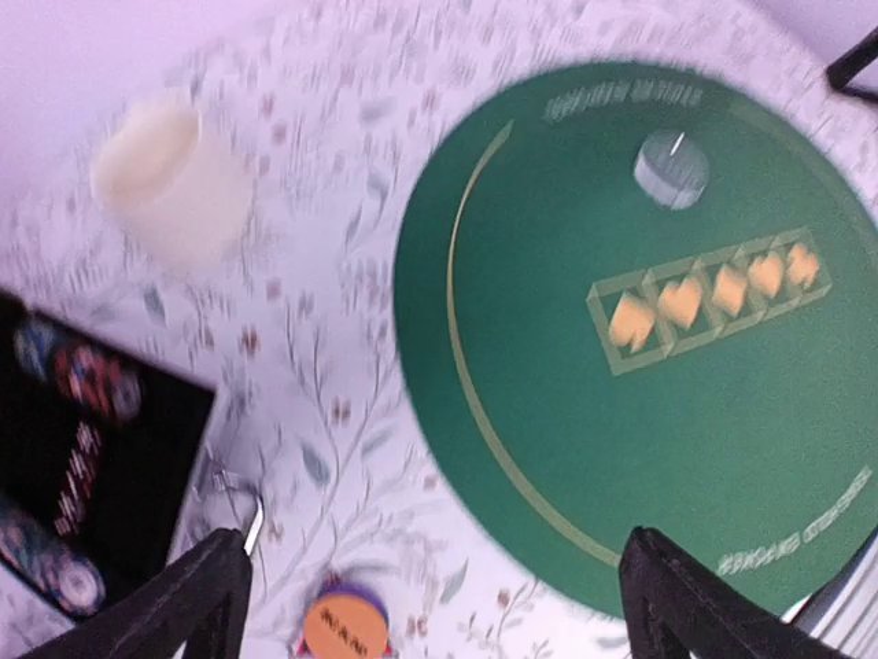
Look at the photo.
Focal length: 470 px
[request] From the viewpoint of someone looking back toward the camera, is the cream mug at (172, 181) on their right or left?
[reply] right
[request] Asked to hand over the right-hand one of the two as seen in the picture, which would you give, the orange disc at (346, 628) or the cream mug at (172, 181)?
[reply] the orange disc
[request] Plotting raw top-origin pixel (x, y) centers on a standard y-up chart, which point sits nearer the chart's top, the cream mug at (172, 181) or the orange disc at (346, 628)?
[reply] the orange disc
